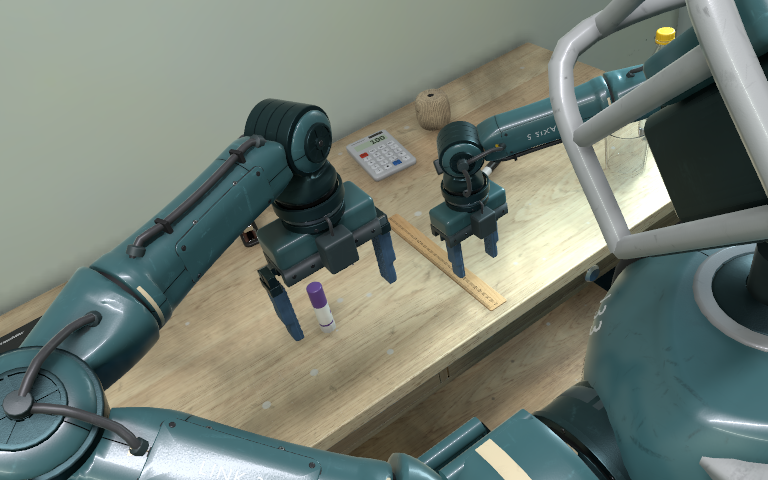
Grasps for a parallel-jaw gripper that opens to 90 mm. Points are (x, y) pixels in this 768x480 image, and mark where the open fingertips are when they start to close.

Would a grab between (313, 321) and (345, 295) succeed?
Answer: No

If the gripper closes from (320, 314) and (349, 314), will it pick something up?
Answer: No

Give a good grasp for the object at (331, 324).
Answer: [[304, 306], [332, 295]]

